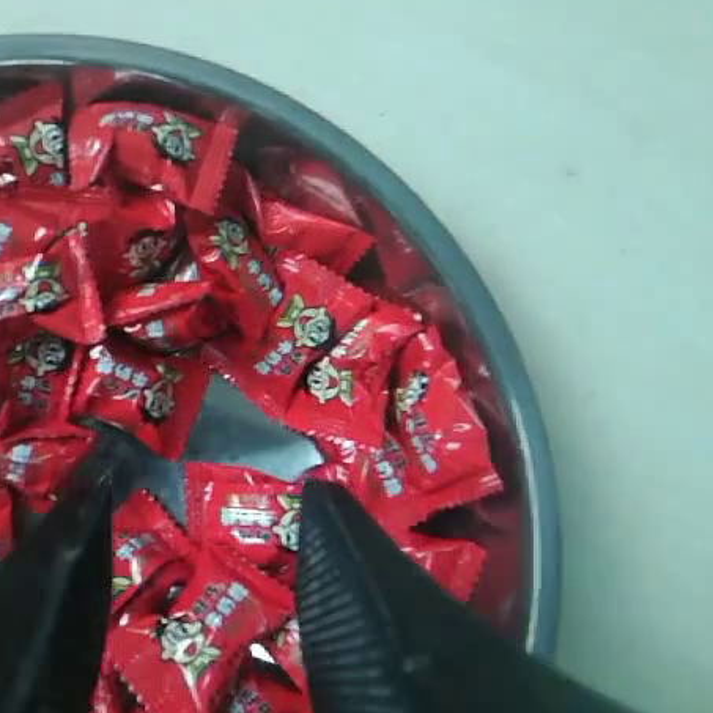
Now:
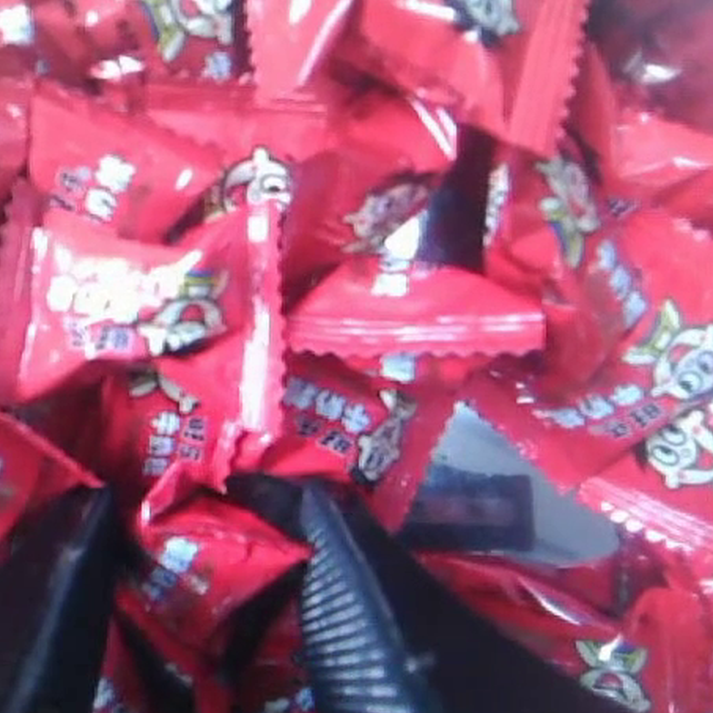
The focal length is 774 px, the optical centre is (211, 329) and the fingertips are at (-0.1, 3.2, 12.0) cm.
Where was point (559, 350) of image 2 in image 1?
[238, 318]
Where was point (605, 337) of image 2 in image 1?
[261, 311]
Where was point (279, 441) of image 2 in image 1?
[97, 394]
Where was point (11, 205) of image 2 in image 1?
out of view
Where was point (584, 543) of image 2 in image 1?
[306, 459]
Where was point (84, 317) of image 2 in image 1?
out of view
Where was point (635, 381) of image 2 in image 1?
[286, 338]
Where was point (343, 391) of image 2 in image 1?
[132, 363]
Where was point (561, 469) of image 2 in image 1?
[267, 403]
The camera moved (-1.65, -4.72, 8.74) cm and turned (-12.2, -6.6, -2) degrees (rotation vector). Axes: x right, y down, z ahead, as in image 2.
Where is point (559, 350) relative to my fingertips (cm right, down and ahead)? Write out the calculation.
Same point in image 1: (238, 318)
Lens distortion: small
Corrected for the turn = (238, 318) rotated by (12.2, 6.6, 2) degrees = (334, 152)
Disparity in x = 334 - 559 = -225 px
Pixels from centre = 334 - 211 = 123 px
Depth = (focal length * move right - pixels from centre * move ahead) / disparity = (774 * (-1.65) - 123 * 8.74) / (-225) = (-1277.1 - 1075.02) / (-225) = -2352.12 / (-225) = 10.5 cm
Right of the camera = (x - centre x) * depth / focal length = (559 - 211) * 10.5 / 774 = 4.7 cm
Down from the camera = (y - centre y) * depth / focal length = (350 - 329) * 10.5 / 774 = 0.3 cm
Offset = (right, down, depth) - fingertips = (4.7, 0.3, 10.5) - (-0.1, 3.2, 12.0) = (4.8, -2.9, -1.5) cm
Between the fingers? no
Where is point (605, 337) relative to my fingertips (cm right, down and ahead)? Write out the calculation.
Same point in image 1: (261, 311)
Lens distortion: small
Corrected for the turn = (261, 311) rotated by (12.2, 6.6, 2) degrees = (358, 145)
Disparity in x = 358 - 605 = -247 px
Pixels from centre = 358 - 211 = 147 px
Depth = (focal length * move right - pixels from centre * move ahead) / disparity = (774 * (-1.65) - 147 * 8.74) / (-247) = (-1277.1 - 1284.78) / (-247) = -2561.88 / (-247) = 10.4 cm
Right of the camera = (x - centre x) * depth / focal length = (605 - 211) * 10.4 / 774 = 5.3 cm
Down from the camera = (y - centre y) * depth / focal length = (337 - 329) * 10.4 / 774 = 0.1 cm
Offset = (right, down, depth) - fingertips = (5.3, 0.1, 10.4) - (-0.1, 3.2, 12.0) = (5.4, -3.1, -1.6) cm
Between the fingers? no
